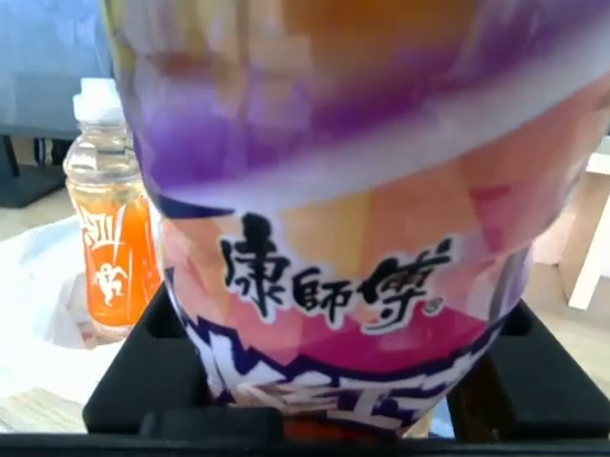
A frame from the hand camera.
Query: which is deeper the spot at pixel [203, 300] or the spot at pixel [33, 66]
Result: The spot at pixel [33, 66]
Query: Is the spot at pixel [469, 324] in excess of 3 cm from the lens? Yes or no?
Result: Yes
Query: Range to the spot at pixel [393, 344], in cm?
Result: 6.3 cm
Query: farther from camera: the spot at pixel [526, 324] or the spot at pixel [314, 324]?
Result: The spot at pixel [526, 324]
